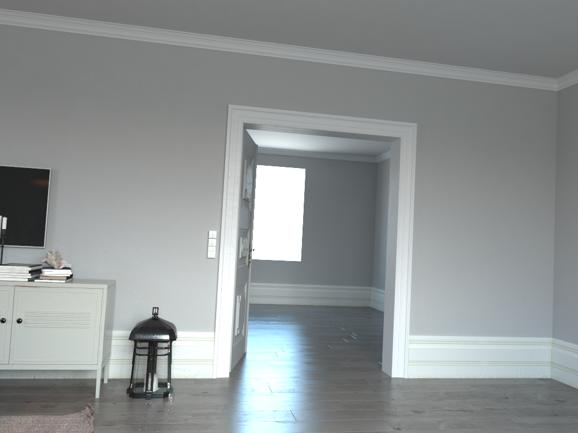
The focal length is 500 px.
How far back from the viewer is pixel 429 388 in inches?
156

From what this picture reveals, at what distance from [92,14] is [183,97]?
88 centimetres

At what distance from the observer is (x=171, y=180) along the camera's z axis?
4.00m

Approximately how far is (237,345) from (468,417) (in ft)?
6.56

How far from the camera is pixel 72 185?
386cm

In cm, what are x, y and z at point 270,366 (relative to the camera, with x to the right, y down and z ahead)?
(-17, 135, 443)

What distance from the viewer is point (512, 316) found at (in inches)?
178

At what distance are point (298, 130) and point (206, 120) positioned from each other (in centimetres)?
79

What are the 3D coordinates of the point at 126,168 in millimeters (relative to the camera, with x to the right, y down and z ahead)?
(-1278, -355, 3943)

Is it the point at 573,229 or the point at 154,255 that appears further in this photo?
the point at 573,229

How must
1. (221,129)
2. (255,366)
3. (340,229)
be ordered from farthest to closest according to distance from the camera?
(340,229)
(255,366)
(221,129)

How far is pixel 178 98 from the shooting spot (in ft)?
13.3

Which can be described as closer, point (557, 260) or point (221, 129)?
point (221, 129)

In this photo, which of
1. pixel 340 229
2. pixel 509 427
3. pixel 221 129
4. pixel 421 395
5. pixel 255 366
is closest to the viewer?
pixel 509 427

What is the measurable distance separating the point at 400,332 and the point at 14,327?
294 centimetres

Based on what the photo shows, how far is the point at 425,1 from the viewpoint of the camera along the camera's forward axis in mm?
3305

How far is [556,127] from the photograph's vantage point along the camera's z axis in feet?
15.4

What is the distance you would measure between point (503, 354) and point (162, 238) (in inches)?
123

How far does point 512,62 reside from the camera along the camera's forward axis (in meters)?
4.30

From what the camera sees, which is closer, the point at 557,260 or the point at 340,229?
the point at 557,260

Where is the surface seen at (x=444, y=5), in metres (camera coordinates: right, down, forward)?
(1.04, -1.39, 3.35)

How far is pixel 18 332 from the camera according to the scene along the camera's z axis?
10.7ft

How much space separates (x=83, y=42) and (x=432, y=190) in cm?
314
